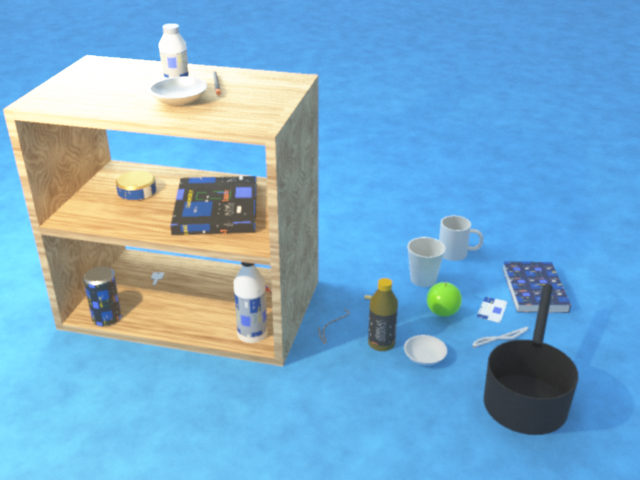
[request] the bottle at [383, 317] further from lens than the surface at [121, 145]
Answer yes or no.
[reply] No
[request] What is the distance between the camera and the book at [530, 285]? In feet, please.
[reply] About 5.9 feet
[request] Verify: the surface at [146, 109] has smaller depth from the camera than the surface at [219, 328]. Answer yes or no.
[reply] Yes
